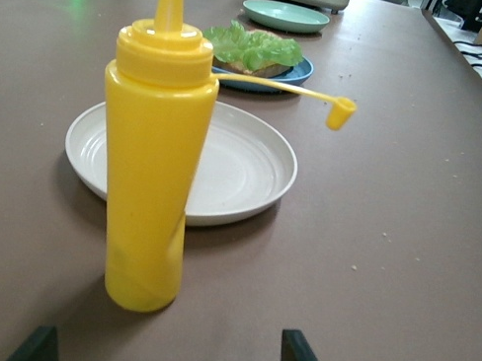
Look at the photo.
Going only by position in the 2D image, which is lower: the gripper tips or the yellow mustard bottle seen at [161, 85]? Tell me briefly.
The gripper tips are lower in the 2D image.
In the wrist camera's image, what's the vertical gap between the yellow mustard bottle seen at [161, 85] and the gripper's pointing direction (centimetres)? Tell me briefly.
10.3 cm up in the wrist view.
